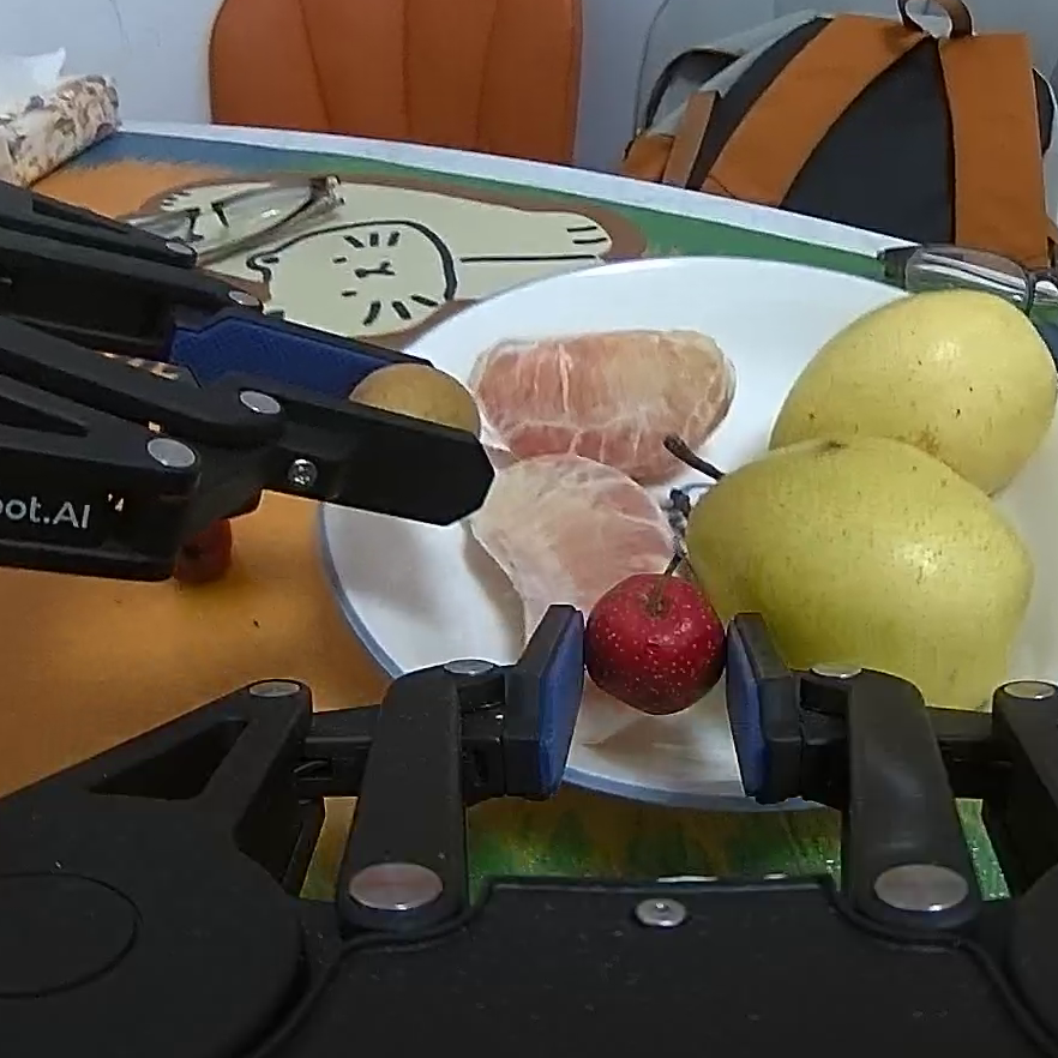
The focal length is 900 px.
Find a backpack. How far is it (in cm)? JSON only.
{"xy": [824, 118], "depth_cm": 64.5}
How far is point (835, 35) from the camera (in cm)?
68.1
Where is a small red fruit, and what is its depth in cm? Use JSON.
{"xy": [650, 642], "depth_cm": 14.0}
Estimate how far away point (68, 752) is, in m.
0.177
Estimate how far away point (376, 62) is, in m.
1.015
